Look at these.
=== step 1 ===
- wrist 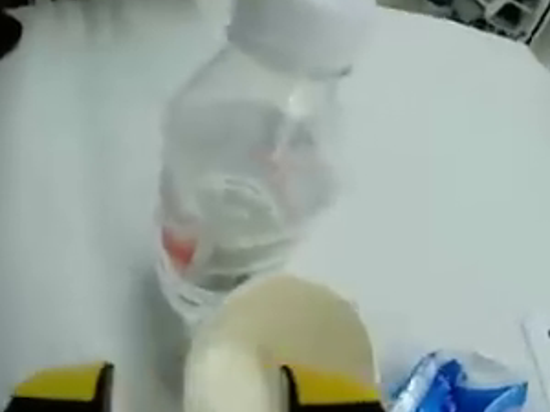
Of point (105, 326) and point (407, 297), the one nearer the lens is point (105, 326).
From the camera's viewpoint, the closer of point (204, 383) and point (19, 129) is point (204, 383).
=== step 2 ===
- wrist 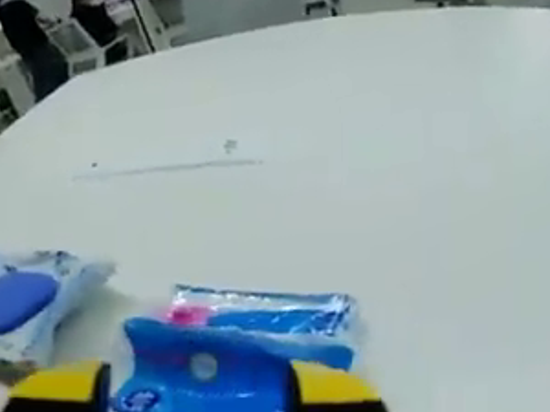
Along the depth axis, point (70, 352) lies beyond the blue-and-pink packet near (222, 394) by 5.0 centimeters.
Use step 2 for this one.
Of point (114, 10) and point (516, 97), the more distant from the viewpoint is point (114, 10).
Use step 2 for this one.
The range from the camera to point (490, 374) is 17.8 centimeters.
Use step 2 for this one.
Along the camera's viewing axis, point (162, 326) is 20.7 centimeters out.
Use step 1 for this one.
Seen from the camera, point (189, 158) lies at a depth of 10.6 centimeters.
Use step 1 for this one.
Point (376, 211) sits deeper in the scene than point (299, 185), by 17.3 centimeters.
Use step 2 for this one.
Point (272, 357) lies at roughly 19.6 centimeters from the camera.
